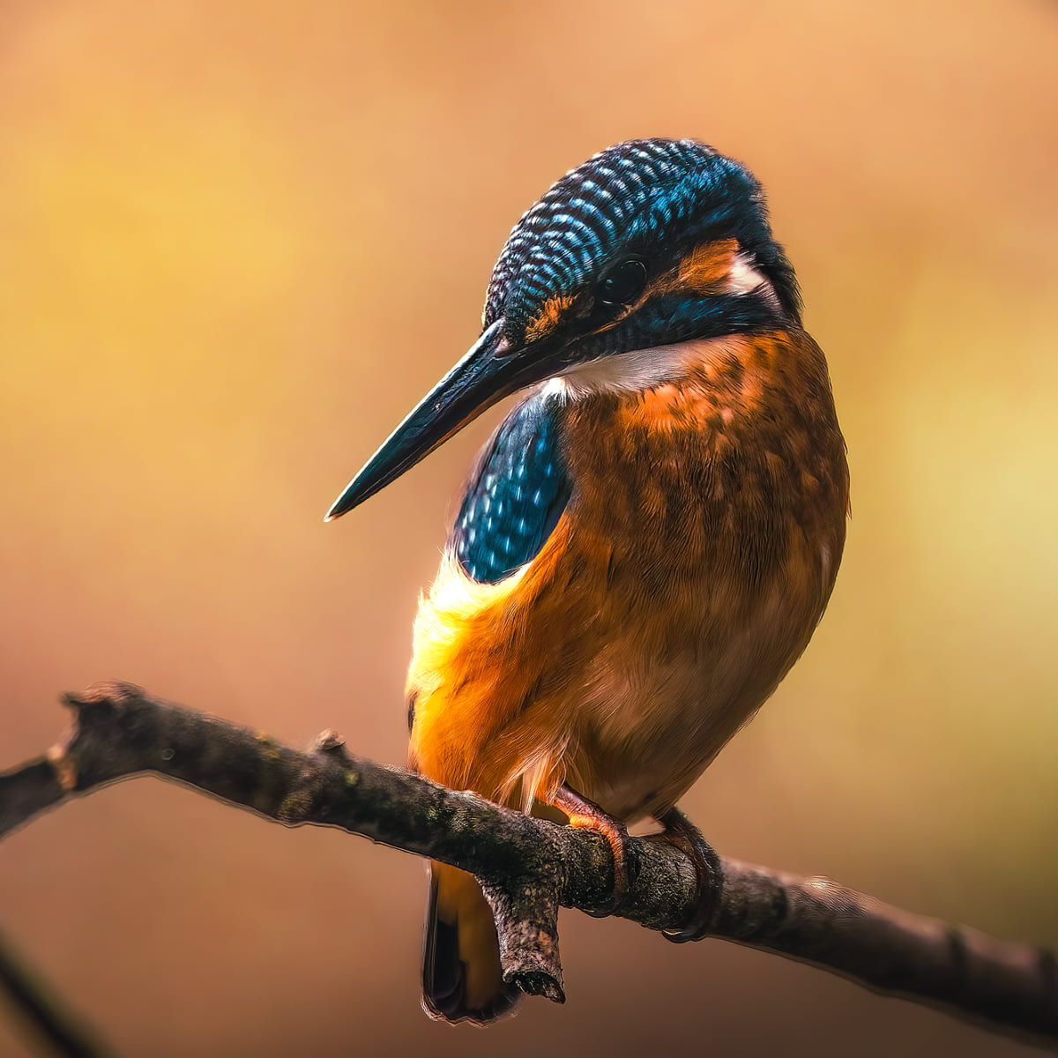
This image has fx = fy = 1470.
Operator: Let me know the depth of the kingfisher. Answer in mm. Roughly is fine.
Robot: about 218 mm
